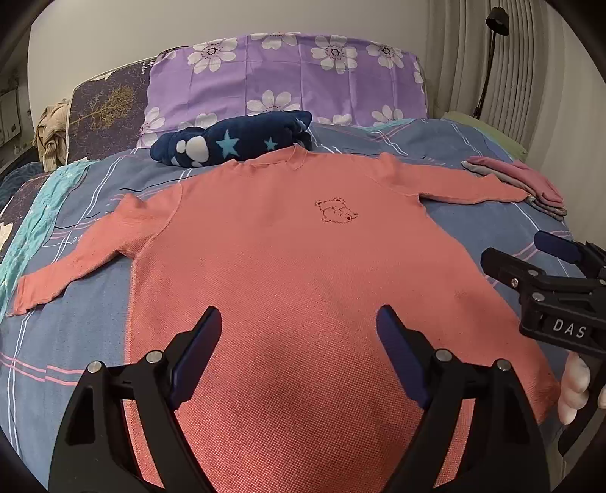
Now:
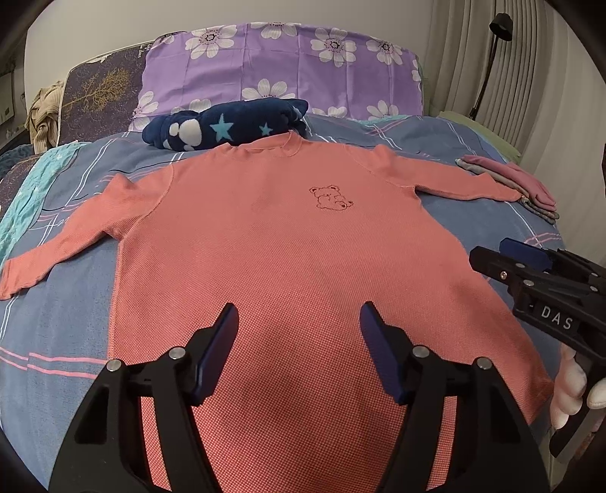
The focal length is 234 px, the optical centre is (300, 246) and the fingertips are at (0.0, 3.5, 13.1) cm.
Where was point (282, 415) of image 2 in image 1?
[288, 419]
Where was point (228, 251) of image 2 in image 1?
[237, 267]
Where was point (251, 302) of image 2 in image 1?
[259, 315]
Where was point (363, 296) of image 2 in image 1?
[369, 308]
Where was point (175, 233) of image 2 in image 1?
[186, 251]
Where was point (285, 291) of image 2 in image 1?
[291, 303]
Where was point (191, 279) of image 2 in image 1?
[202, 295]
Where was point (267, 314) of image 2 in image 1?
[274, 326]
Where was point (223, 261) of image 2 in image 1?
[232, 276]
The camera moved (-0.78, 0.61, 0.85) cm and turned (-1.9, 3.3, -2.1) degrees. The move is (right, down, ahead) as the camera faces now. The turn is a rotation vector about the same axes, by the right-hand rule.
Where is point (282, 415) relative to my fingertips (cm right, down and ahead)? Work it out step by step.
Same point in image 1: (288, 419)
Lens distortion: large, but it has little effect on this depth
Without the rotation = (288, 419) rotated by (1.9, -3.3, 2.1) degrees = (269, 407)
Shift in x = 269 - 282 = -13 px
Pixels from centre = 269 - 300 = -31 px
Depth = (focal length * move right - pixels from centre * move ahead) / shift = (234 * (-0.78) - (-31) * 0.85) / (-13) = (-182.52 - (-26.35)) / (-13) = -156.17 / (-13) = 12.0 cm
Right of the camera ~ -1.2 cm
Down from the camera ~ 10.7 cm
Offset = (right, down, depth) - fingertips = (-1.2, 10.7, 12.0) - (0.0, 3.5, 13.1) = (-1.2, 7.2, -1.1) cm
Is that point where the fingertips would close? no
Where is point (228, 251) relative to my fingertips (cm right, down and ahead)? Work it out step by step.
Same point in image 1: (237, 267)
Lens distortion: small
Without the rotation = (237, 267) rotated by (1.9, -3.3, 2.1) degrees = (222, 257)
Shift in x = 222 - 228 = -6 px, too small to triangulate
Depth by eye ~ 21.2 cm
Right of the camera ~ -6.7 cm
Down from the camera ~ 0.4 cm
Offset = (right, down, depth) - fingertips = (-6.7, 0.4, 21.2) - (0.0, 3.5, 13.1) = (-6.7, -3.1, 8.1) cm
Is that point where the fingertips would close? no
